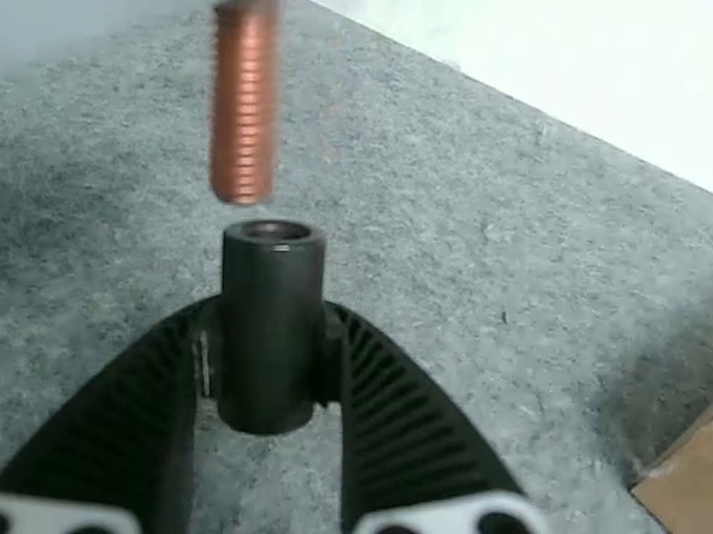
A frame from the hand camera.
1. Could you tell me whether the upright black sleeve would fit into a gap 2 inches wide?
yes
2. What is the longest measurement of the upright black sleeve?
roughly 1.7 inches
